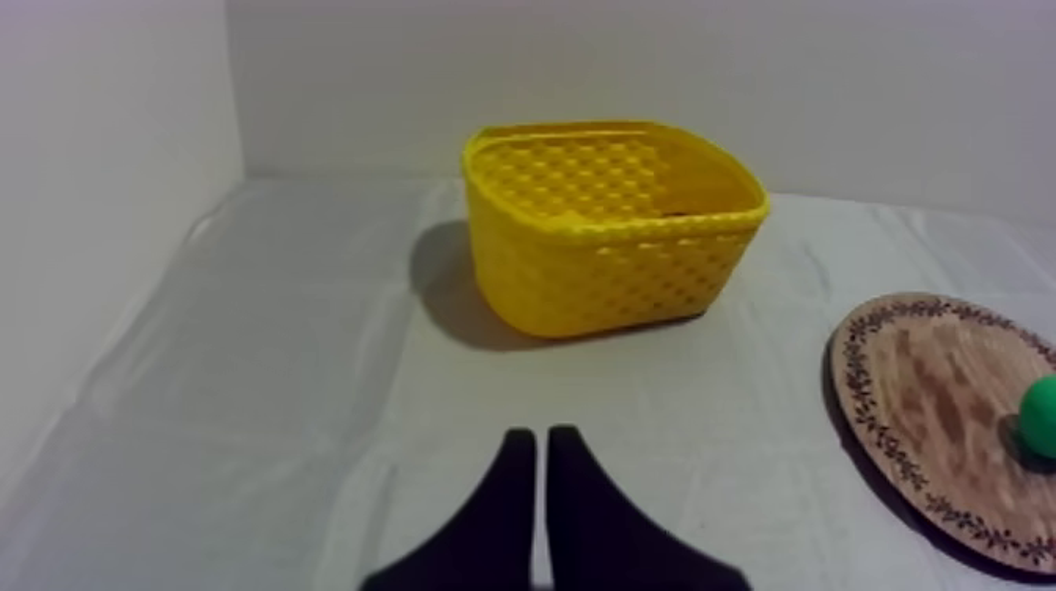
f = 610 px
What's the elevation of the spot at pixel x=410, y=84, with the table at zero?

10.3 centimetres.

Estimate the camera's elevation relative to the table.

28.8 centimetres.

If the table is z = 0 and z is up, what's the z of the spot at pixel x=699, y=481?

0.0 centimetres.

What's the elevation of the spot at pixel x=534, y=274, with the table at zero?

6.4 centimetres.

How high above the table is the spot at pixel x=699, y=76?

12.7 centimetres.

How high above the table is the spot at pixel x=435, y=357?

0.0 centimetres.

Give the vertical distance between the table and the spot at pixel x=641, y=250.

8.5 centimetres.

